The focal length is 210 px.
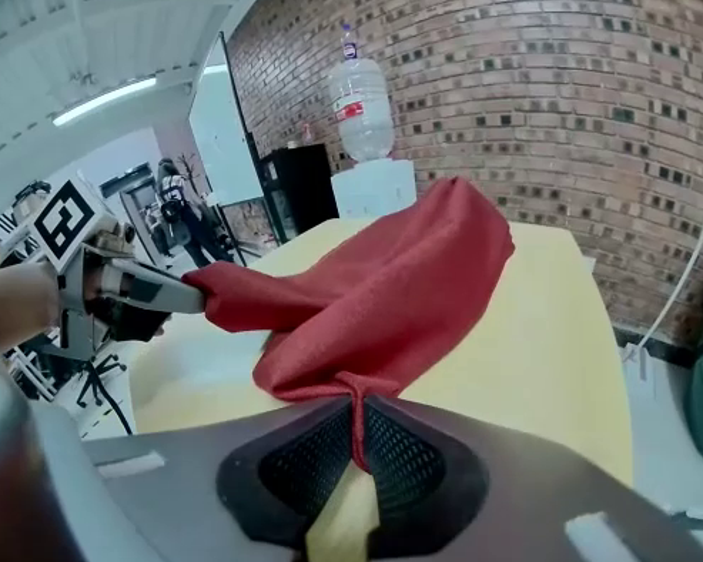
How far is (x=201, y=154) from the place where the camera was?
1520 millimetres

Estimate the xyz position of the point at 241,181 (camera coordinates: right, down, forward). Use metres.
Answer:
(-0.638, -0.579, 1.134)

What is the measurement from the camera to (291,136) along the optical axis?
149.2 centimetres

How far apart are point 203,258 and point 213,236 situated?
0.312 meters

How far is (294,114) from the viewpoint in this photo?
136.4 centimetres

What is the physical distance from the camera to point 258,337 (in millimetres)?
247

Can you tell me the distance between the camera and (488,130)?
0.727 m

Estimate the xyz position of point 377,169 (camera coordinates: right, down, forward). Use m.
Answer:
(0.104, -0.471, 0.851)

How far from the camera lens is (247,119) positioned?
1.738 metres

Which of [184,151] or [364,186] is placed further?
[184,151]

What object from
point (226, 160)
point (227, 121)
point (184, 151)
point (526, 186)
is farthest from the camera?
point (184, 151)

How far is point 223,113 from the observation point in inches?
35.68

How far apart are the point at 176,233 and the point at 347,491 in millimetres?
2924

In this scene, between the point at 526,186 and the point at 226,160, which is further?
the point at 226,160

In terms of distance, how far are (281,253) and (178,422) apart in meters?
0.390

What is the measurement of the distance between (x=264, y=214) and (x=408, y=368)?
168.6 centimetres

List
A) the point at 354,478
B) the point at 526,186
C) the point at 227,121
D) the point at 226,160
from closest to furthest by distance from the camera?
the point at 354,478 → the point at 526,186 → the point at 227,121 → the point at 226,160

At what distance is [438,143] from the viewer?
90.2cm

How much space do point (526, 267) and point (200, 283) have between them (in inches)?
15.34

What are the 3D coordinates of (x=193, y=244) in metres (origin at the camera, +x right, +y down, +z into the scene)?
(-1.918, -0.455, 2.299)

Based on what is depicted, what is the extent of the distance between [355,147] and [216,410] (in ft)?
3.340

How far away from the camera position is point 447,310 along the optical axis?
7.29 inches
